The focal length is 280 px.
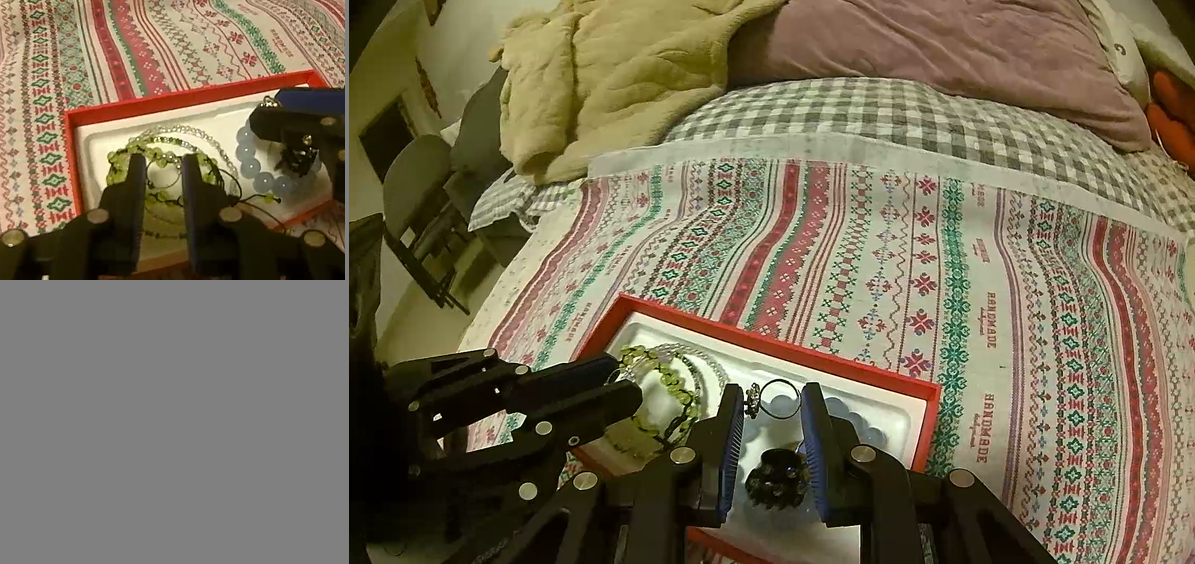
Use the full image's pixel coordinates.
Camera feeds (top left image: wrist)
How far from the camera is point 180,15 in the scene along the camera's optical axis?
11.56 inches

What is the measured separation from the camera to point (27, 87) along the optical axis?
208mm

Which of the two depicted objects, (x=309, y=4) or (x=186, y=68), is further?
(x=309, y=4)

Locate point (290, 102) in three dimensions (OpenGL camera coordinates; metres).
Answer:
(0.068, 0.020, -0.149)

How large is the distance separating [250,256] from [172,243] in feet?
0.223

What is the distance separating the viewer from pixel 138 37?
0.869 feet

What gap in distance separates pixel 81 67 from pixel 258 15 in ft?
0.682

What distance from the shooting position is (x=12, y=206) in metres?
0.161

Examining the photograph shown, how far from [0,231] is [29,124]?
8.6 centimetres

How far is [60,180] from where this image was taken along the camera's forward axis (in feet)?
0.581

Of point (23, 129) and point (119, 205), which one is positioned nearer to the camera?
point (119, 205)

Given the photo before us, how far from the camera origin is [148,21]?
28.6 centimetres

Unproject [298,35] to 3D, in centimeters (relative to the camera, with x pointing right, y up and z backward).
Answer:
(14.5, 11.4, -27.6)

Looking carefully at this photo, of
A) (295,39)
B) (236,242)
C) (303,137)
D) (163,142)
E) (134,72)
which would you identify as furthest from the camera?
(295,39)

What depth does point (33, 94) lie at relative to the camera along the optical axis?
0.206 m

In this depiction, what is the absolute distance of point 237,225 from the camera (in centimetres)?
7.9

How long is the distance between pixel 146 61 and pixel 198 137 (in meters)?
0.107
